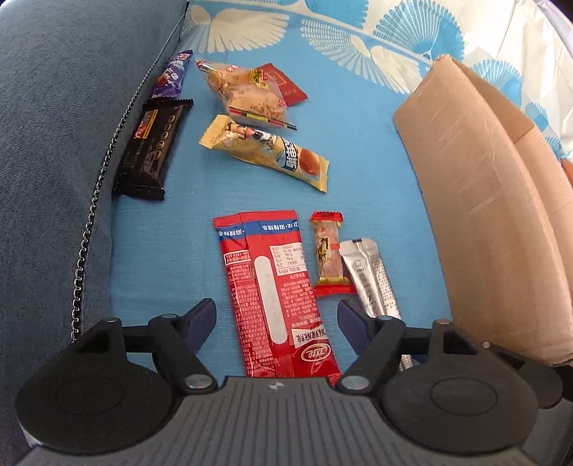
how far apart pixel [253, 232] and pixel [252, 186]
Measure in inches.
approx. 1.9in

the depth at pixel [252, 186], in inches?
approx. 8.7in

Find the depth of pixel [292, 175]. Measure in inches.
approx. 9.0in

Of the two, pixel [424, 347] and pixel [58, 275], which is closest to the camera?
pixel [424, 347]

